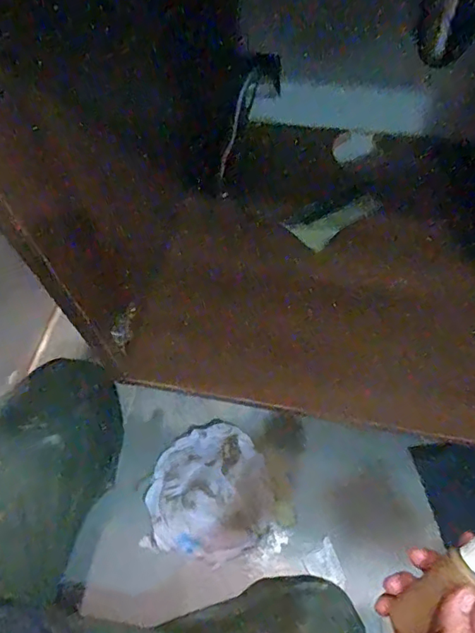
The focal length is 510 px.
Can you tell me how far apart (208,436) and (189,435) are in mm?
28

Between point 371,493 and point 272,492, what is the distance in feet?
0.437

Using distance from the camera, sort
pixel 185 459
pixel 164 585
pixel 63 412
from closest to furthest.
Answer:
pixel 63 412
pixel 164 585
pixel 185 459

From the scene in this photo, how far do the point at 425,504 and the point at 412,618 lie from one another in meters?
0.324

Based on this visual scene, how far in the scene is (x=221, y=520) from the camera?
2.189ft

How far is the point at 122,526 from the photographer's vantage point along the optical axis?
67.9 cm

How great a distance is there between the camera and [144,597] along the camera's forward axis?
0.645 metres

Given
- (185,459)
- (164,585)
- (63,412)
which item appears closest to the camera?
(63,412)

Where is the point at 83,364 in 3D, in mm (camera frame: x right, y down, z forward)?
(-195, 61, 641)

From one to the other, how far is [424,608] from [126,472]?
0.458 meters

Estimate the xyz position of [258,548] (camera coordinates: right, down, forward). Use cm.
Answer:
(2.8, 30.4, 66.3)

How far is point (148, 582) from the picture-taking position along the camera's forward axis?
65.0 cm

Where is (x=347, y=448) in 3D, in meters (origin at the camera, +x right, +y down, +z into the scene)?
(0.152, 0.183, 0.700)

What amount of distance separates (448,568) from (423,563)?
0.020 m

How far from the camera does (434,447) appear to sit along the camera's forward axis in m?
0.673

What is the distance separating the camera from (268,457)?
28.00 inches

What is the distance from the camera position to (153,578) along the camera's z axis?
0.652 m

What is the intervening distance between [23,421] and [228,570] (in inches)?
12.85

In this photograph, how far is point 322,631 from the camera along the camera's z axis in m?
0.496

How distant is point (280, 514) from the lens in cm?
68.2

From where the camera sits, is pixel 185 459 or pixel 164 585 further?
pixel 185 459

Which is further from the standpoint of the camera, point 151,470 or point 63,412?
point 151,470

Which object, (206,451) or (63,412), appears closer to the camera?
(63,412)
